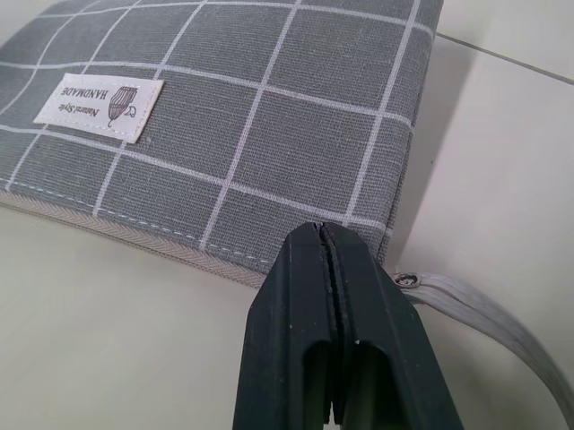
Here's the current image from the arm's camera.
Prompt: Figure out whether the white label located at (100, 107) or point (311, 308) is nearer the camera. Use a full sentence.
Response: For point (311, 308) versus the white label located at (100, 107), closer to the camera is point (311, 308).

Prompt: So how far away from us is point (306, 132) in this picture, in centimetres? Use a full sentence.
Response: Relative to the camera, point (306, 132) sits at a depth of 10.7 centimetres.

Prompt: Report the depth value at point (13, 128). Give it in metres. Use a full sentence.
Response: The range from the camera to point (13, 128) is 0.140 metres.

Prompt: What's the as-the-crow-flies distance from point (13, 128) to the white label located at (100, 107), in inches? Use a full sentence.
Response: The actual distance between point (13, 128) and the white label located at (100, 107) is close to 1.7 inches.

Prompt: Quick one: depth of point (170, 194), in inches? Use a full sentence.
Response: Point (170, 194) has a depth from the camera of 4.3 inches.

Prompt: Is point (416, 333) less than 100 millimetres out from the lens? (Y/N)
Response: Y

